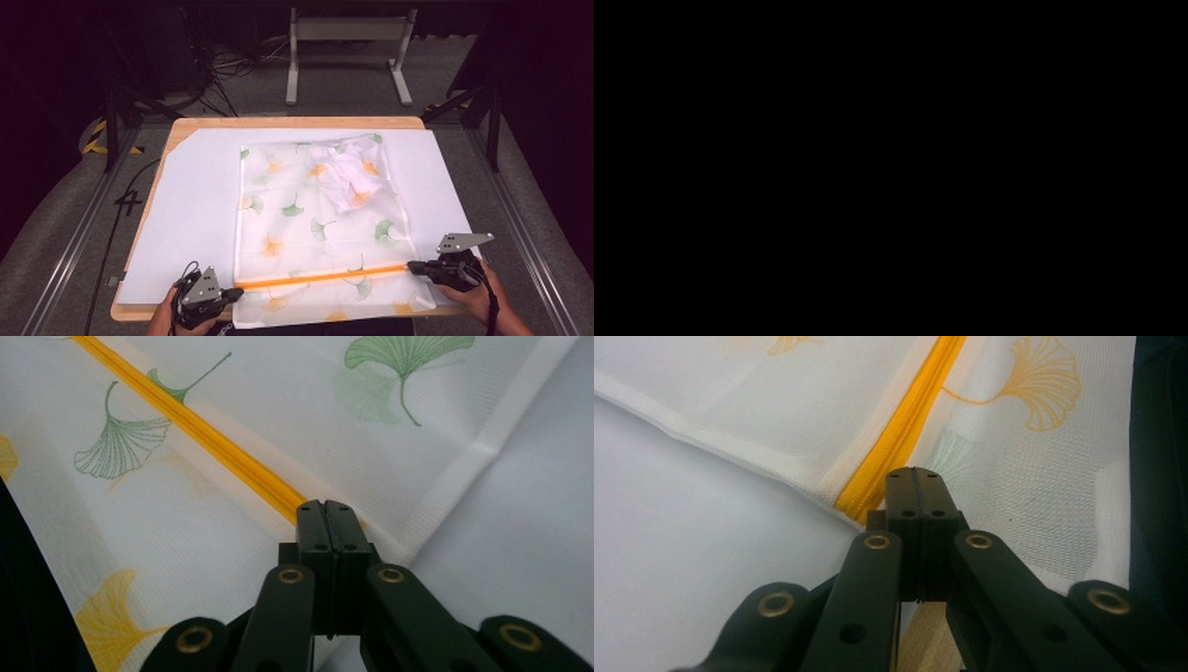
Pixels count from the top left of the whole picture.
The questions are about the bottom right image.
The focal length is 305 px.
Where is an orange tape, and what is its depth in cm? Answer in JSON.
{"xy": [910, 420], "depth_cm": 12.5}
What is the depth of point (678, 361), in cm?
13.8
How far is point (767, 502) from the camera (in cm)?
11.4
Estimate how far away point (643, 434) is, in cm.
12.5
